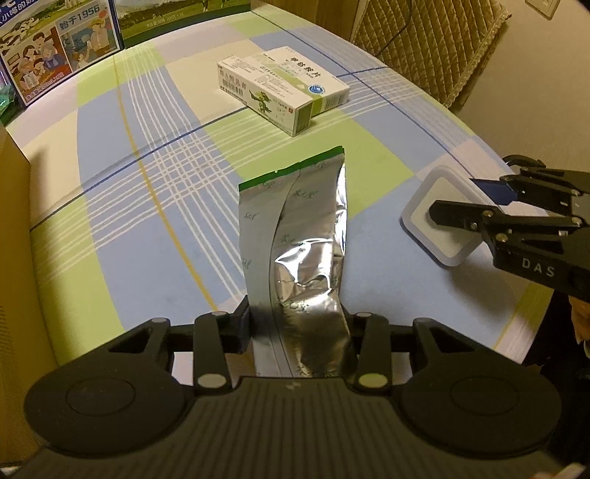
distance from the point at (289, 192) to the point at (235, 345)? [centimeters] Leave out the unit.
7.4
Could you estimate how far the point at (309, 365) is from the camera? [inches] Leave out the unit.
4.3
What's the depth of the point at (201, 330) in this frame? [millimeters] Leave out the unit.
86
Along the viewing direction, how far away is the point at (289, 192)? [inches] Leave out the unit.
5.2
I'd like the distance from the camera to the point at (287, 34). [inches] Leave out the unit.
14.8
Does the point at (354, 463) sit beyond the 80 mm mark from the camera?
no
